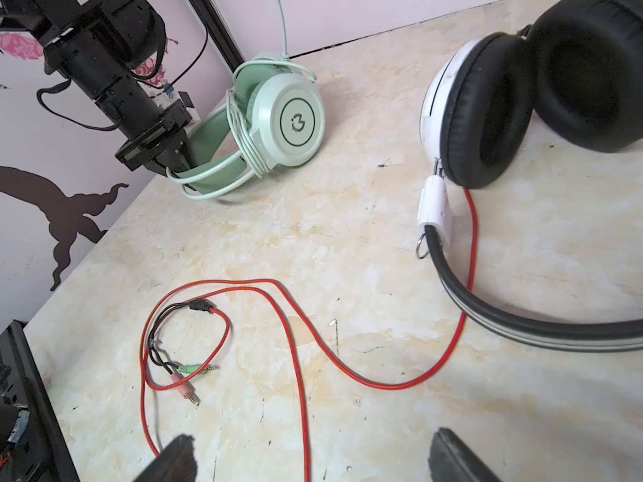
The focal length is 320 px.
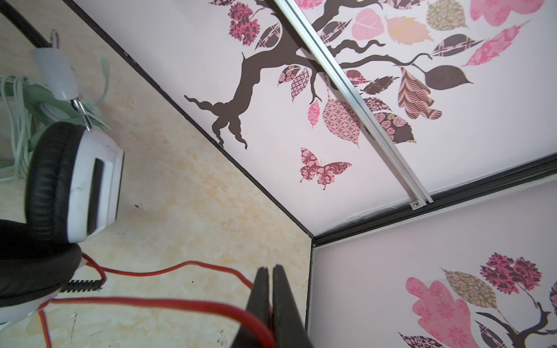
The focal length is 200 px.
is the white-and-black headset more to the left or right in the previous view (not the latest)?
right

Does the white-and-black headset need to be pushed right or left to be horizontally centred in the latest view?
right

